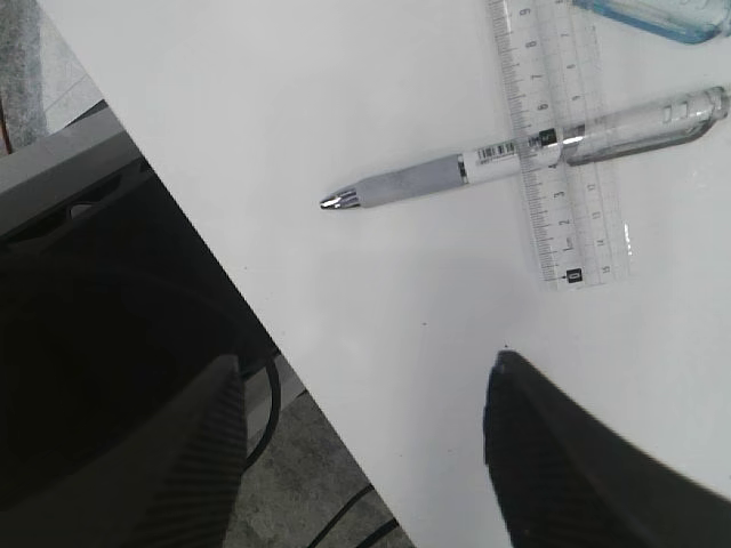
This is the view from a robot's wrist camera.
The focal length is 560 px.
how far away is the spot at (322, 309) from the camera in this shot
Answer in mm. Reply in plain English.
The z-distance from the camera to the spot at (322, 309) is 235 millimeters.
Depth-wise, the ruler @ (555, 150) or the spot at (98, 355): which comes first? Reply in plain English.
Measured from the camera, the closer of the ruler @ (555, 150) and the spot at (98, 355) is the ruler @ (555, 150).
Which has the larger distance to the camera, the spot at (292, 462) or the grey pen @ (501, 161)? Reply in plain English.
Given the spot at (292, 462) and the grey pen @ (501, 161), the farther one from the lens is the spot at (292, 462).
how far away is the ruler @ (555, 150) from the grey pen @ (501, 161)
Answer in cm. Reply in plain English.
In the real scene, the grey pen @ (501, 161) and the ruler @ (555, 150) are separated by 1.8 centimeters, point to point.
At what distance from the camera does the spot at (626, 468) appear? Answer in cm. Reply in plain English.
The camera is separated from the spot at (626, 468) by 7.6 centimeters.
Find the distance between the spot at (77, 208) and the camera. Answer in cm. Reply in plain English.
The camera is separated from the spot at (77, 208) by 58.0 centimeters.
